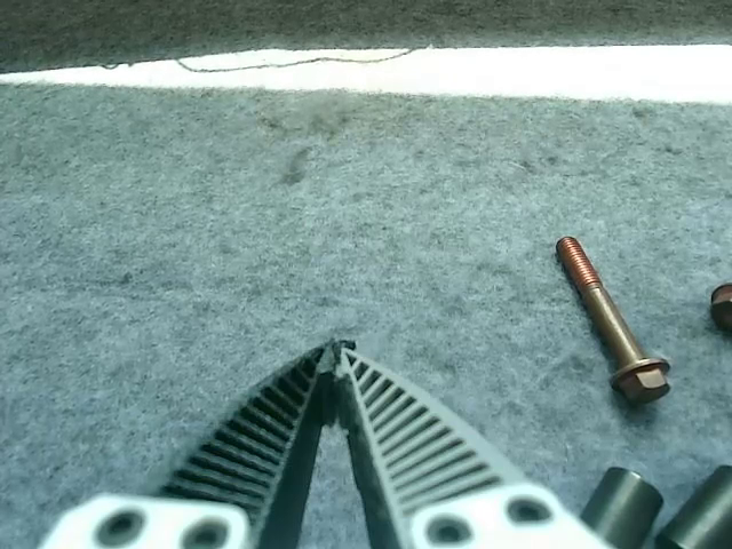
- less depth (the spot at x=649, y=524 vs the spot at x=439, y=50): the spot at x=649, y=524
